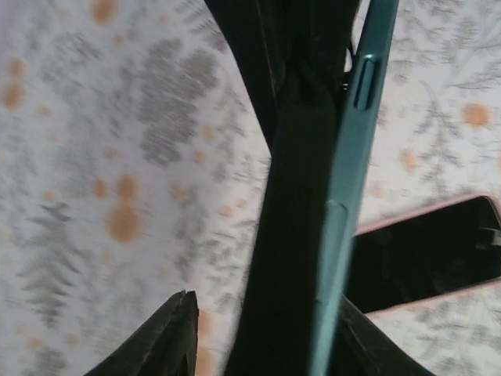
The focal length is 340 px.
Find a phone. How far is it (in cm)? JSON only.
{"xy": [441, 251], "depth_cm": 28.3}
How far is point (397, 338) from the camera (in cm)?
29.5
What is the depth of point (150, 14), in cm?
41.3
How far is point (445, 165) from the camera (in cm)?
29.8
